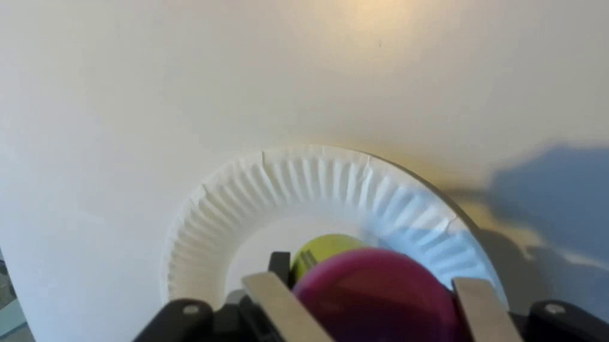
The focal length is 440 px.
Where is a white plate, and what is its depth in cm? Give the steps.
Location: (295, 193)
Edges: (170, 228), (465, 225)
Size in pixels = sqrt((465 - 170)**2 + (228 - 225)**2) = 295 px
Physical size ~ 18.1 cm
Depth = focal length * physical size / size in pixels = 440 * 18.1 / 295 = 27.0 cm
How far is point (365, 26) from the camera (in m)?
0.225
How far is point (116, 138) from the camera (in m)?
0.324
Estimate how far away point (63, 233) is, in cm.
38.6
